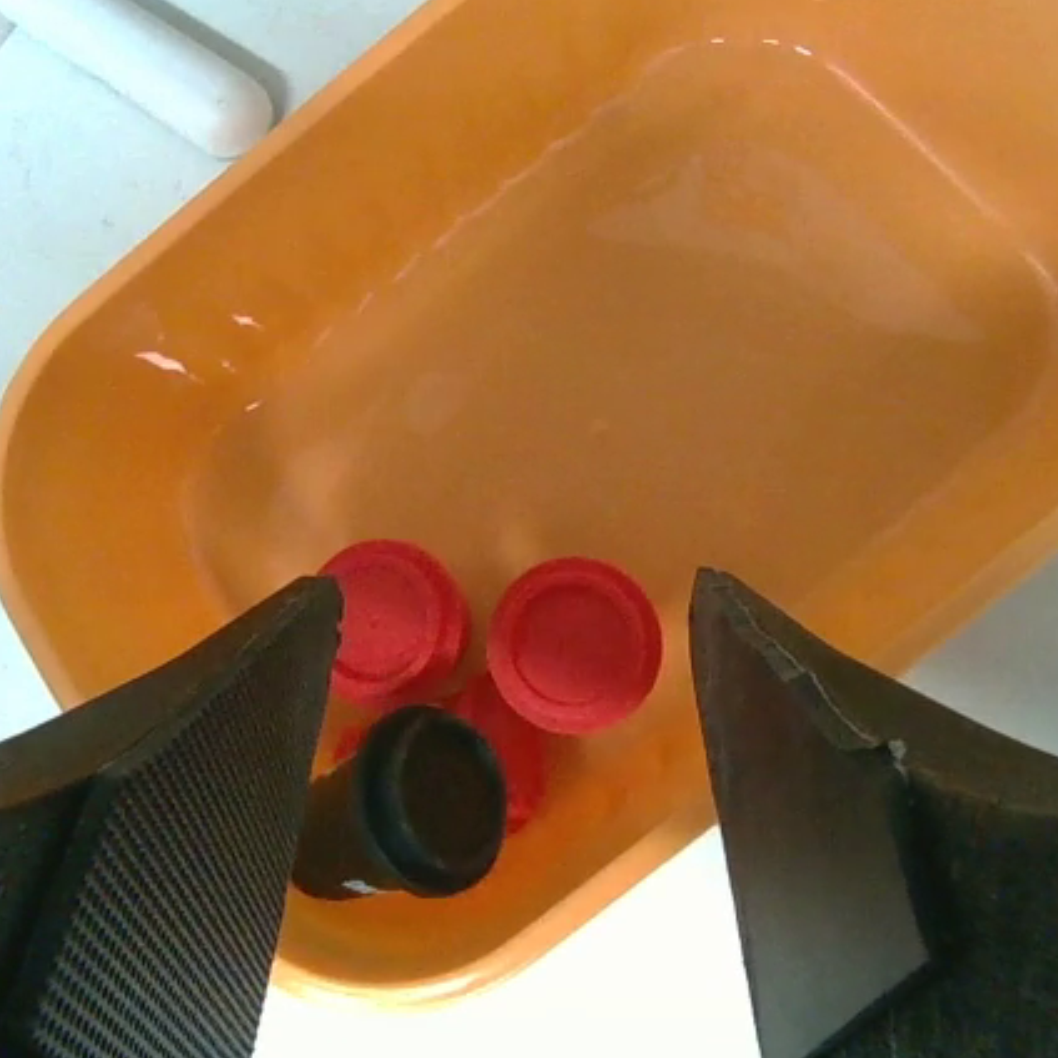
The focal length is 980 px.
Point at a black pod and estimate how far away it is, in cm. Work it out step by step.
Location: (410, 814)
Edges: (399, 712), (399, 889)
Size in pixels = 889 - 712 = 177 px
True size ~ 3.2 cm
Distance from the camera = focal length * true size / size in pixels = 980 * 3.2 / 177 = 17.7 cm
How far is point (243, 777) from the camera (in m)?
0.103
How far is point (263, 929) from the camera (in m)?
0.112
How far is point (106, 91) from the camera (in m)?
0.298
